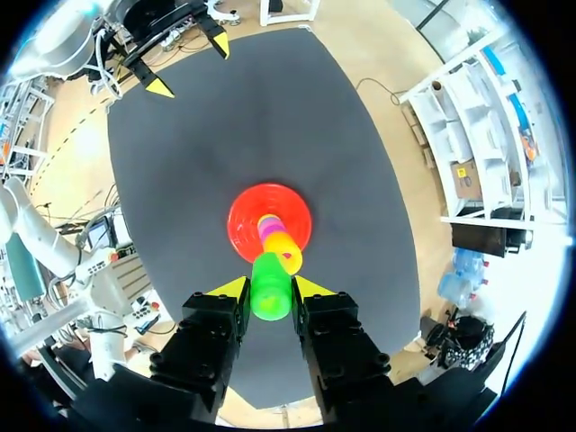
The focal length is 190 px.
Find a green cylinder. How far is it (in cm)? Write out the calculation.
Pixel: (271, 283)
Edges: (250, 287), (291, 287)
Size in pixels = 291 - 250 = 41 px
Physical size ≈ 2.3 cm
Depth = focal length · physical size / size in pixels = 190 · 2.3 / 41 = 10.7 cm
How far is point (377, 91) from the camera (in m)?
1.155
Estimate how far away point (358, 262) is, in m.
0.413
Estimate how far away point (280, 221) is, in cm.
30.6
